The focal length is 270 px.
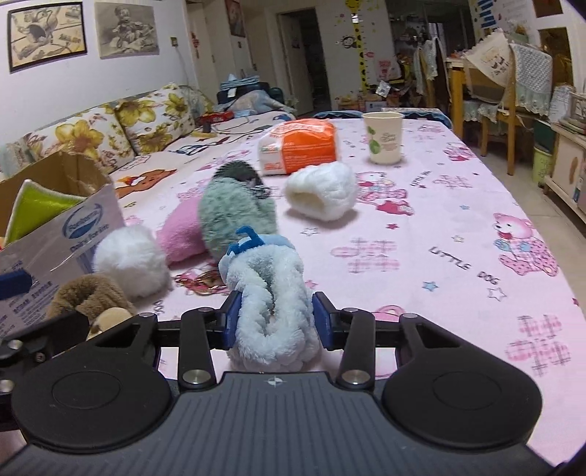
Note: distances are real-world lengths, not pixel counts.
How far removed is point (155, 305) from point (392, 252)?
0.149 m

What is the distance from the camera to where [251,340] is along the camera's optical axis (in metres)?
0.098

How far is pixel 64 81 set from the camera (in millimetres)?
882

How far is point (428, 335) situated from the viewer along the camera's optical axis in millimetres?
76

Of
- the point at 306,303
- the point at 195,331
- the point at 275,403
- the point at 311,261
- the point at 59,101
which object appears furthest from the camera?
the point at 59,101

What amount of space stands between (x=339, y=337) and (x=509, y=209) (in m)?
0.204

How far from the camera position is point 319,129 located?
0.275 meters

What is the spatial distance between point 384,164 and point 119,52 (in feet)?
5.636

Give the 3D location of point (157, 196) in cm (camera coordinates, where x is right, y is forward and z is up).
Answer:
(-15.3, 33.2, 5.3)

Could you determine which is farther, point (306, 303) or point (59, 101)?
point (59, 101)

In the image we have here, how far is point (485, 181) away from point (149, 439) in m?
0.317

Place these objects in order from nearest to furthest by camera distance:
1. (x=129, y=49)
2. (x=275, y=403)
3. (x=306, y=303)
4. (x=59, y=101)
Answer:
(x=275, y=403) < (x=306, y=303) < (x=59, y=101) < (x=129, y=49)

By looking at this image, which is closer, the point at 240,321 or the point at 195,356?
the point at 195,356

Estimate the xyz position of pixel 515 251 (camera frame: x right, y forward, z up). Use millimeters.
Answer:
(159, 133, -9)

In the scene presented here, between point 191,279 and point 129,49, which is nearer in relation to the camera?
point 191,279

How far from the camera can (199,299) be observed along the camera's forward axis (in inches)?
6.09

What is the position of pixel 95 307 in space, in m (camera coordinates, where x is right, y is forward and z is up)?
(-0.087, 0.109, -0.033)

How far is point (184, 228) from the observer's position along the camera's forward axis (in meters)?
0.176

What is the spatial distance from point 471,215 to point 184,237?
21.3 centimetres

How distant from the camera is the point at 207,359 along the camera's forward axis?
0.215 ft

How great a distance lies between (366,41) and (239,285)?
12.728ft

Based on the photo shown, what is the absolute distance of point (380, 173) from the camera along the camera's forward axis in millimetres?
274

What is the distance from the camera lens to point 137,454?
0.105ft
